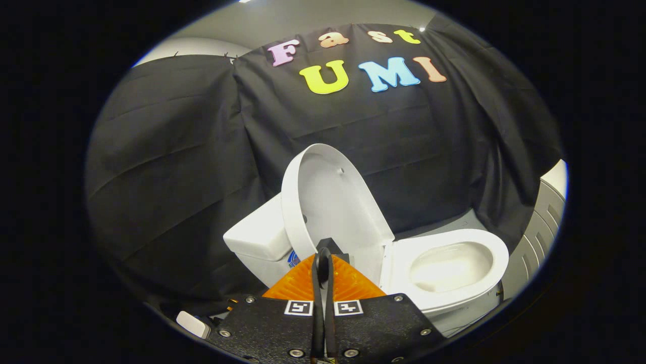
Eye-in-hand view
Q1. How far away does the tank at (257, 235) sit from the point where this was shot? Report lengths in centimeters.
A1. approx. 19.1 cm

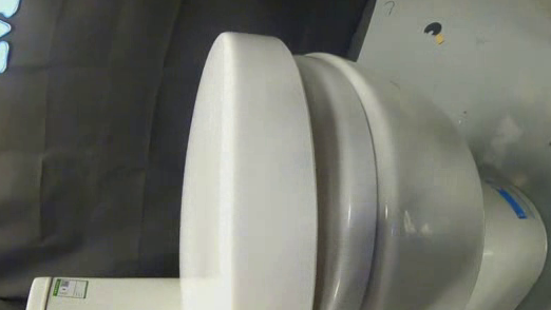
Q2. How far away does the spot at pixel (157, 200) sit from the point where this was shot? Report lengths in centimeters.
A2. approx. 106.0 cm

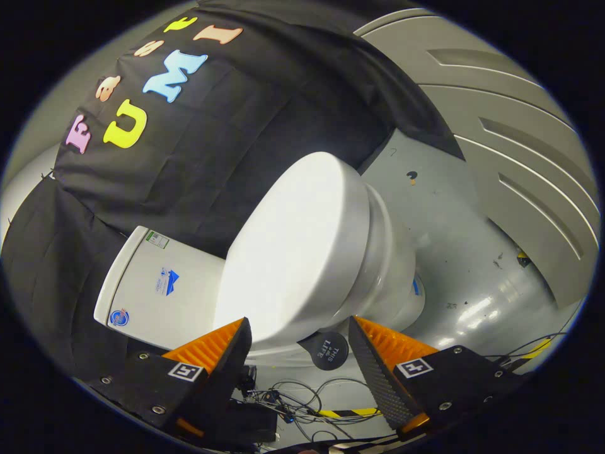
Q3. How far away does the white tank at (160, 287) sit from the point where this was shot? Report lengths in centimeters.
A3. approx. 39.8 cm

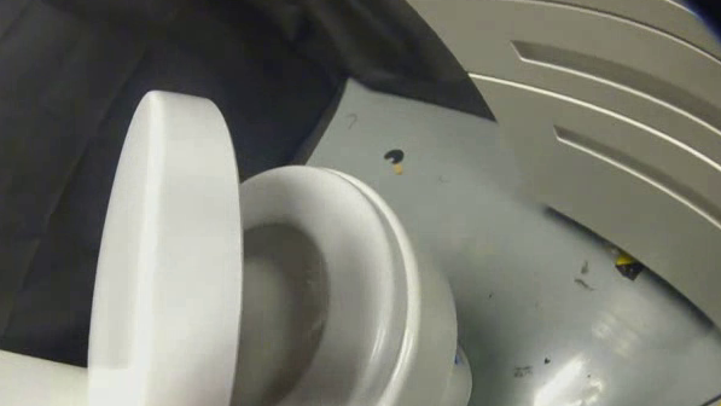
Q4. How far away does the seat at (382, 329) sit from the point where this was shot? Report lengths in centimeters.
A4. approx. 22.7 cm

